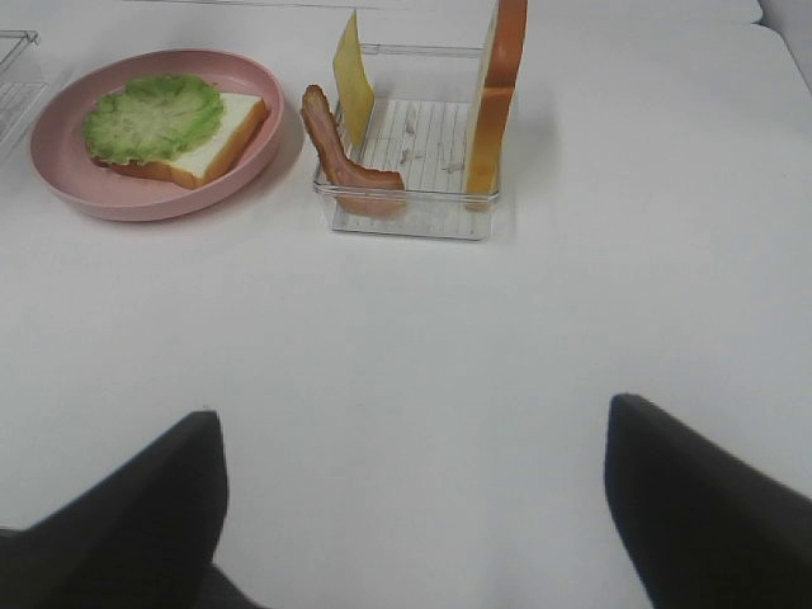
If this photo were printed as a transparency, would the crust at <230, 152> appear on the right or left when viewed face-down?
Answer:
Right.
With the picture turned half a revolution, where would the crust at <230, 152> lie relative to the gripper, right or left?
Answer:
Right.
